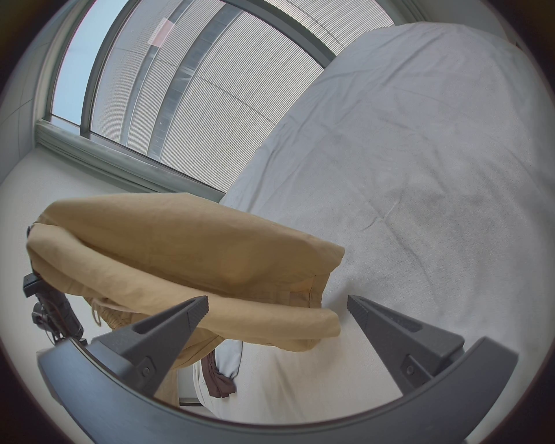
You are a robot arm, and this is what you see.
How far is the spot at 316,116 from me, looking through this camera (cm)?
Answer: approximately 48.3 cm
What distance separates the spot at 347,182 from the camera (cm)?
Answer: approximately 27.5 cm
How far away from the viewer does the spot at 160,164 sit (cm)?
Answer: approximately 107.0 cm
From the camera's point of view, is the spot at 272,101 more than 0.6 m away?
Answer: yep
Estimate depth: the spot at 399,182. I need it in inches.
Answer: approximately 7.3 in
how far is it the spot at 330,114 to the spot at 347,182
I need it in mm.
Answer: approximately 308 mm
